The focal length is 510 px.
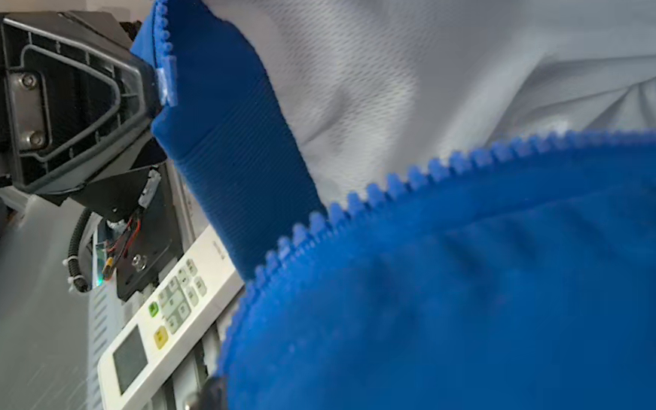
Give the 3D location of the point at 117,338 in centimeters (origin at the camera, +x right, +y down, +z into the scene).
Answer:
(-15.0, 8.7, 35.6)

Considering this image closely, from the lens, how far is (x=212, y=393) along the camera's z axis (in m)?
0.09

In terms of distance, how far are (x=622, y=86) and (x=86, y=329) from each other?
1.350ft

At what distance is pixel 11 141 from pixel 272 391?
15.7 centimetres

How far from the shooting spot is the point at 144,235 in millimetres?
423

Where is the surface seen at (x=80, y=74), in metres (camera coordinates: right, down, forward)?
(-0.095, -0.046, 0.177)

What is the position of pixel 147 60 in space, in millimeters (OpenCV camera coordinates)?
(-59, -44, 154)

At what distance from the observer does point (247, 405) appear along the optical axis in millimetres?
87

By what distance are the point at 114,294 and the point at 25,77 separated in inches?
11.26

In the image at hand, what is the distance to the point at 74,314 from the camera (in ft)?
1.49

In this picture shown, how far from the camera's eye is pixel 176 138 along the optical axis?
13.4 centimetres

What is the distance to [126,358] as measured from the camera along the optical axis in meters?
0.34

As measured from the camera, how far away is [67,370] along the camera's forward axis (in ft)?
1.37

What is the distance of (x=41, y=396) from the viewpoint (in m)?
0.42

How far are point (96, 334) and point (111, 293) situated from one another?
0.107 ft

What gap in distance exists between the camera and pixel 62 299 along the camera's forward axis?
1.586 ft

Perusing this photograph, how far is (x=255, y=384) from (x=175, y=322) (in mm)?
256
